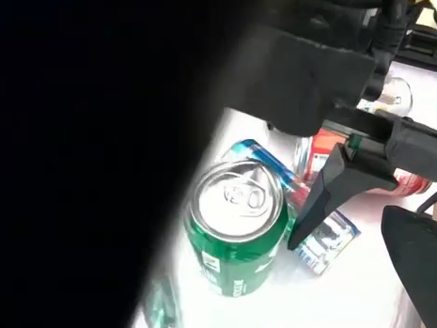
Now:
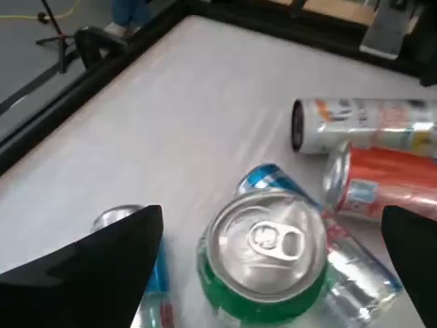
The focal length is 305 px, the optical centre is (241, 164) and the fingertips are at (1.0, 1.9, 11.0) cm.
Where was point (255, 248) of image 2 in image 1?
[229, 203]
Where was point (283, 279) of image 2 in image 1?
[251, 225]
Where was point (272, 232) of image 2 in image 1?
[240, 191]
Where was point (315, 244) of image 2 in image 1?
[273, 198]
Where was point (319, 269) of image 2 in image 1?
[277, 215]
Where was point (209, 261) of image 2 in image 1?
[192, 216]
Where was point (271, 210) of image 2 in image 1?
[240, 174]
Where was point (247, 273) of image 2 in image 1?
[223, 222]
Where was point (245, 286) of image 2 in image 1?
[222, 232]
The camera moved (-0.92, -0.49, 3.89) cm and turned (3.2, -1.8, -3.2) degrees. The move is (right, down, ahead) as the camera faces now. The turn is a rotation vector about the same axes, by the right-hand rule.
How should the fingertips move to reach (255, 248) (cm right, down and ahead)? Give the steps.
Match in image 1: (229, 203)
Lens distortion: small
Corrected for the turn = (229, 203) rotated by (-3.2, 1.8, 3.2) degrees = (236, 220)
Parallax in y = 220 - 248 = -28 px
Pixels from centre = 220 - 164 = 56 px
Depth = (focal length * move down - pixels from centre * move ahead) / parallax = (305 * (-0.49) - 56 * 3.89) / (-28) = (-149.45 - 217.84) / (-28) = -367.29 / (-28) = 13.1 cm
Right of the camera = (x - centre x) * depth / focal length = (255 - 241) * 13.1 / 305 = 0.6 cm
Down from the camera = (y - centre y) * depth / focal length = (248 - 164) * 13.1 / 305 = 3.6 cm
From the fingertips = (right, down, depth) - fingertips = (0.6, 3.6, 13.1) - (1.0, 1.9, 11.0) = (-0.4, 1.7, 2.1) cm
If I closed now, would that point be between the fingertips? no
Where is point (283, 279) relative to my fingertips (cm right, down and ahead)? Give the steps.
Match in image 1: (251, 225)
Lens distortion: small
Corrected for the turn = (251, 225) rotated by (-3.2, 1.8, 3.2) degrees = (257, 244)
Parallax in y = 244 - 279 = -35 px
Pixels from centre = 244 - 164 = 80 px
Depth = (focal length * move down - pixels from centre * move ahead) / parallax = (305 * (-0.49) - 80 * 3.89) / (-35) = (-149.45 - 311.2) / (-35) = -460.65 / (-35) = 13.2 cm
Right of the camera = (x - centre x) * depth / focal length = (283 - 241) * 13.2 / 305 = 1.8 cm
Down from the camera = (y - centre y) * depth / focal length = (279 - 164) * 13.2 / 305 = 5.0 cm
From the fingertips = (right, down, depth) - fingertips = (1.8, 5.0, 13.2) - (1.0, 1.9, 11.0) = (0.8, 3.1, 2.2) cm
If I closed now, would that point be between the fingertips? no
